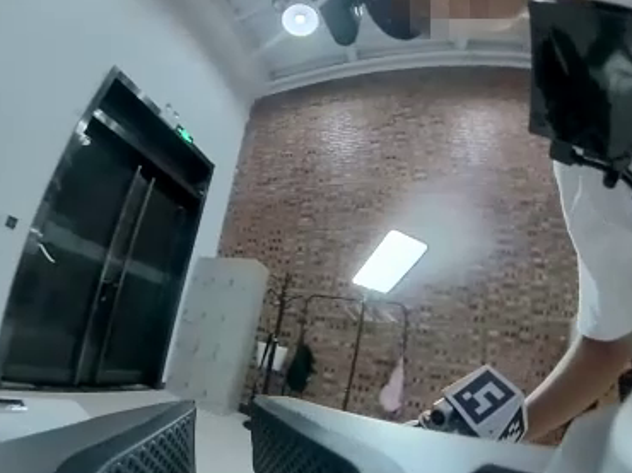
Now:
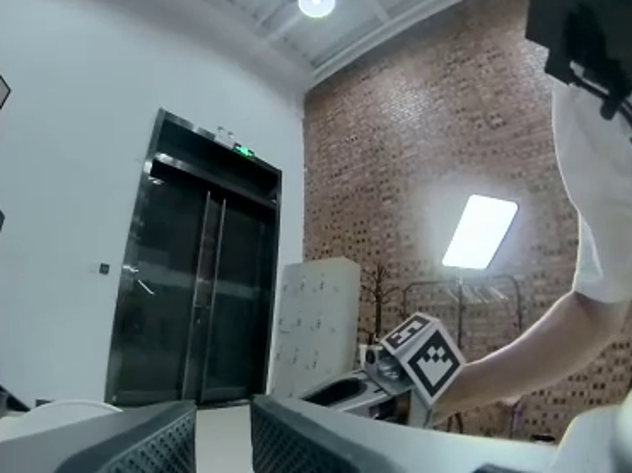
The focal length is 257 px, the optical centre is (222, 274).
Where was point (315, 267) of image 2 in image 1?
[227, 264]
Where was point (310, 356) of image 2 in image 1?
[210, 347]
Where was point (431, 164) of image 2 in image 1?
[351, 196]
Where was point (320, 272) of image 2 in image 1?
[231, 270]
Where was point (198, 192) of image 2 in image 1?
[129, 163]
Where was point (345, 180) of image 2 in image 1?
[272, 190]
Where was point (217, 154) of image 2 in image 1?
[158, 130]
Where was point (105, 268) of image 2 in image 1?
[12, 222]
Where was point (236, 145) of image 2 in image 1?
[178, 127]
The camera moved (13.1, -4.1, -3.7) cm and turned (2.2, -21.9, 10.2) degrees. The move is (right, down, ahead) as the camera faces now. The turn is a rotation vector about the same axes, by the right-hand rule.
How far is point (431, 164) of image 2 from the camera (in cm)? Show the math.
In image 1: (351, 196)
Lens distortion: too large to triangulate
Estimated depth ≈ 228.2 cm
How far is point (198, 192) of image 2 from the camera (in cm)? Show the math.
In image 1: (129, 163)
Lens distortion: too large to triangulate
Estimated depth ≈ 304.1 cm
